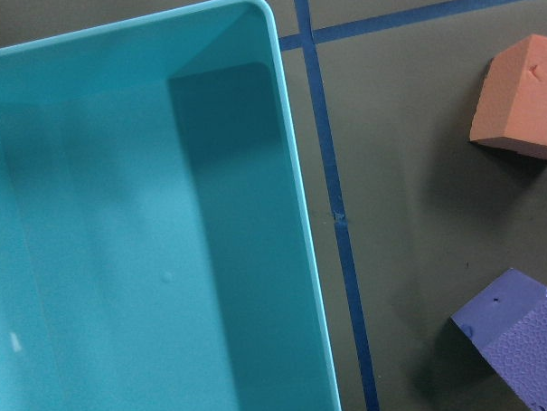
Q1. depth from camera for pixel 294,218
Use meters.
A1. I'd say 0.325 meters.

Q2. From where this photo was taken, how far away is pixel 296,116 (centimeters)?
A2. 31.7 centimeters, roughly.

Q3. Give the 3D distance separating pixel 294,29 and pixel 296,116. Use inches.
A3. It's about 2.5 inches.

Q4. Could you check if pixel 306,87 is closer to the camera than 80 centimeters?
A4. Yes.

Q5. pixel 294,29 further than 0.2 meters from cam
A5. Yes.

